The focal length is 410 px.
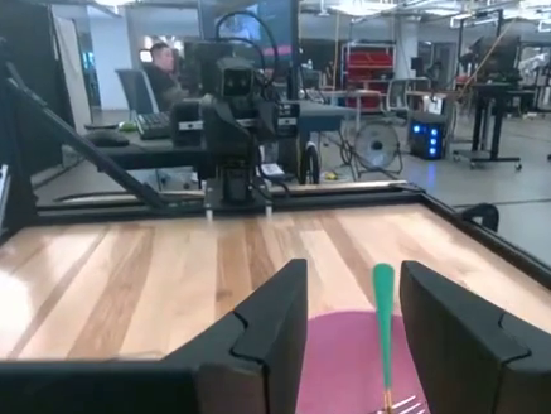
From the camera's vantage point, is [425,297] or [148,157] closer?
[425,297]

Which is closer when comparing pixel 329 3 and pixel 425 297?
pixel 425 297

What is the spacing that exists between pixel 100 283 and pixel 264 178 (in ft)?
1.259

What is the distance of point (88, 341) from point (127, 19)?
5343 millimetres

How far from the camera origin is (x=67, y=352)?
0.402m

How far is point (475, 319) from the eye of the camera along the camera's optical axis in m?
0.068

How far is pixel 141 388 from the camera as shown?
3.7 centimetres

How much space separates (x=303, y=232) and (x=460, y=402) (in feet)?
2.009

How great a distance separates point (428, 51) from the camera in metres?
5.259

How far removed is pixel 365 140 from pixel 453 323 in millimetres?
5268

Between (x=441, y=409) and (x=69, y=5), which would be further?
(x=69, y=5)

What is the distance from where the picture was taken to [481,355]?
6.1 cm

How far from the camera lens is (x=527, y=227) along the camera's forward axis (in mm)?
2913

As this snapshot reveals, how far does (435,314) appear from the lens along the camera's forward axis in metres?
0.078

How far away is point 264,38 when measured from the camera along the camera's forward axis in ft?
3.662

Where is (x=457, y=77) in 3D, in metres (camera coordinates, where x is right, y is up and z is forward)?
(2.280, 1.623, 4.926)

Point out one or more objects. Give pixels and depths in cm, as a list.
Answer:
- fork (382,318): 29.4 cm

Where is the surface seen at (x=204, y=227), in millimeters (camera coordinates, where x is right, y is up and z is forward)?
(-119, -36, 719)
